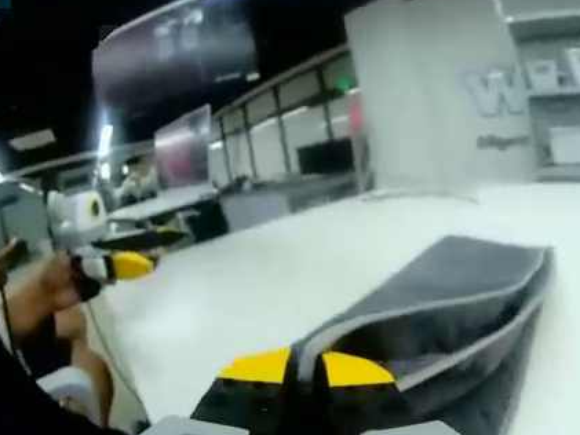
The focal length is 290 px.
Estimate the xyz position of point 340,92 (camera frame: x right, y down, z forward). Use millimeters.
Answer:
(695, -1713, 3715)

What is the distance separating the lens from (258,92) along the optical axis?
4.95 metres

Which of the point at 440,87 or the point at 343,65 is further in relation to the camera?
the point at 343,65

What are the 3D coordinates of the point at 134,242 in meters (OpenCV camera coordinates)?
(-0.227, 0.037, 0.383)

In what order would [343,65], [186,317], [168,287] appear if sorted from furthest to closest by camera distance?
[343,65] → [168,287] → [186,317]

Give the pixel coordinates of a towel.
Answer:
(444, 302)

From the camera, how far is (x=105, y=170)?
4.67 metres

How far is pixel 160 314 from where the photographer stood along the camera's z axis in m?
0.36

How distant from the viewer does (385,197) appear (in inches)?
41.01

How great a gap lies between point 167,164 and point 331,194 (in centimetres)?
200.8

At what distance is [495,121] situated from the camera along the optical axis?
2.08m

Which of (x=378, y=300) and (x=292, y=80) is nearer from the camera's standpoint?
(x=378, y=300)

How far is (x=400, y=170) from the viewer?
2.71 metres

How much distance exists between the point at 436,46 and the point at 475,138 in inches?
39.71

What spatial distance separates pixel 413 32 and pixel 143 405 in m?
3.26

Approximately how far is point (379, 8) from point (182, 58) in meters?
2.65

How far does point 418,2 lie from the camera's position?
2221mm

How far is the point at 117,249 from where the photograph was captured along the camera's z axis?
0.36m
